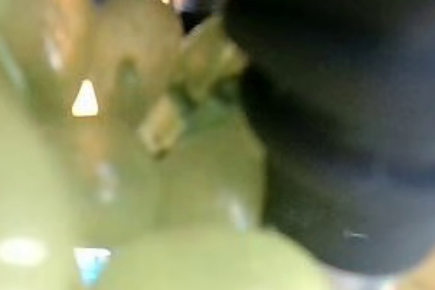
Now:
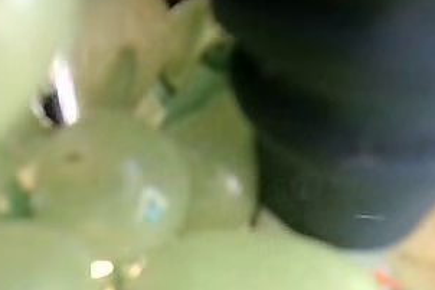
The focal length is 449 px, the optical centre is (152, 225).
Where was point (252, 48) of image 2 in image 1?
on the gripper
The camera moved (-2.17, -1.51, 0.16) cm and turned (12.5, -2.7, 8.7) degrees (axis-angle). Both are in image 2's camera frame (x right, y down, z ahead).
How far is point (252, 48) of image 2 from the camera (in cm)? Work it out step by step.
In image 1: it moves with the camera, so can't triangulate
Depth by eye ≈ 6.2 cm
